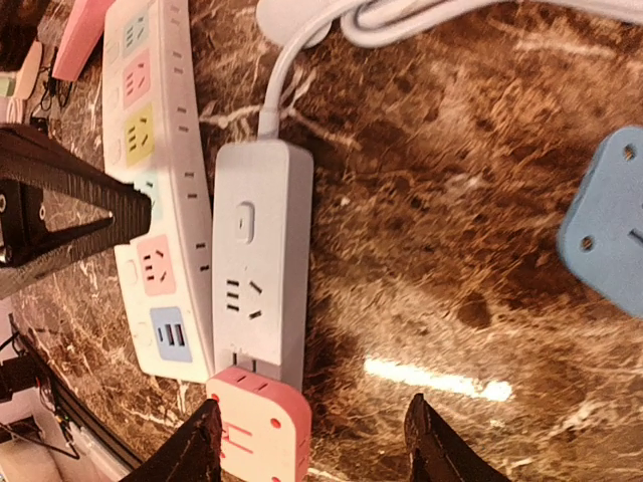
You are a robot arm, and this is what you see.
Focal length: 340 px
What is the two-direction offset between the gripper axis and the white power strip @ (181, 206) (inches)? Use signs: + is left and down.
2.9, -1.1
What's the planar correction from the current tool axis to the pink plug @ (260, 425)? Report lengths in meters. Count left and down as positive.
0.025, 0.052
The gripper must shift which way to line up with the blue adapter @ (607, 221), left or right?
right
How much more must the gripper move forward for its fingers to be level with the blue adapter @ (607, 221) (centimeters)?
2.7
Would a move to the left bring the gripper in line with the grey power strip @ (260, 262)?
Yes.
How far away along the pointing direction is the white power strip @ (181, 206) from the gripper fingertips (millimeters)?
108
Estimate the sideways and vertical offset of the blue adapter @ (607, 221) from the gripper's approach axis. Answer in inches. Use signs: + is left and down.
-4.3, -2.1
